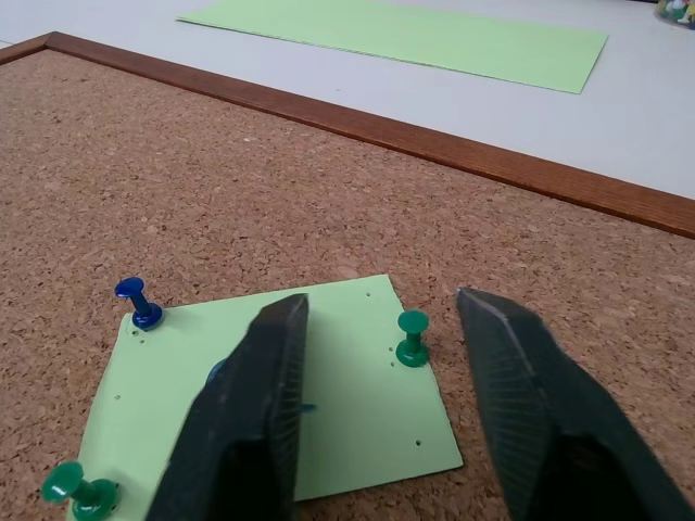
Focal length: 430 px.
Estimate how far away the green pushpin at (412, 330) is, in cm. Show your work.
Real size ≈ 1.3 cm
Endpoints: (412, 310), (412, 366)
Size in pixels = 366 − 310 = 56 px
Depth = focal length × real size ÷ size in pixels = 430 × 1.3 ÷ 56 = 10.0 cm
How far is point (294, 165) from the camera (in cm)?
16.2
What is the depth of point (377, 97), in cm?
22.6
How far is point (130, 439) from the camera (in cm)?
9.1
